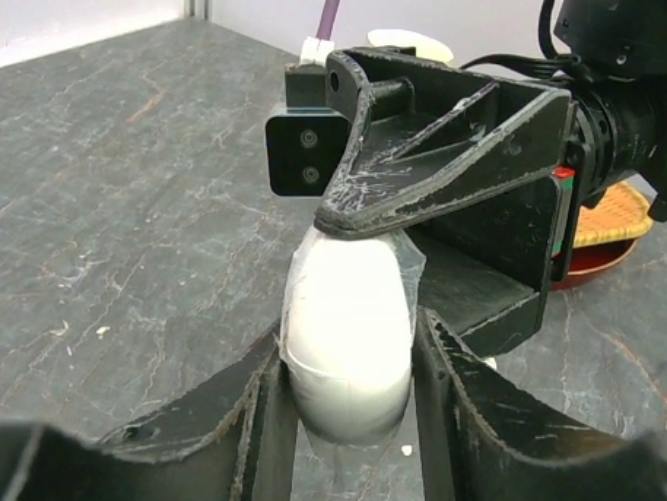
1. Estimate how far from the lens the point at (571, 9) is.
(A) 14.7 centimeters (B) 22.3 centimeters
B
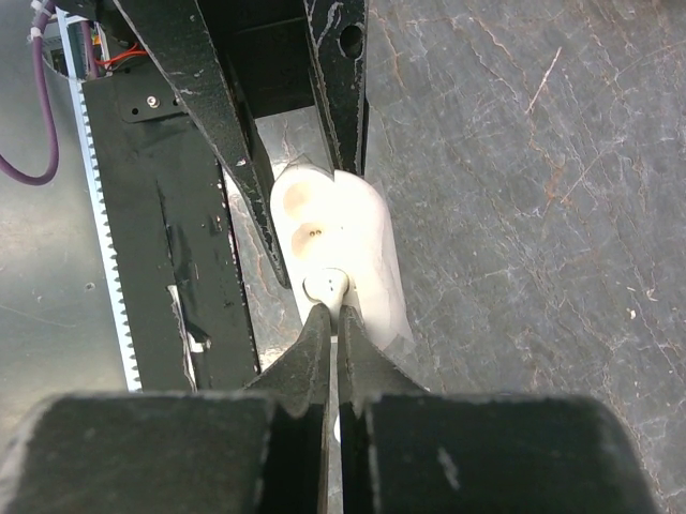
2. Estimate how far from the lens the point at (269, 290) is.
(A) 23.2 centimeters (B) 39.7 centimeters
B
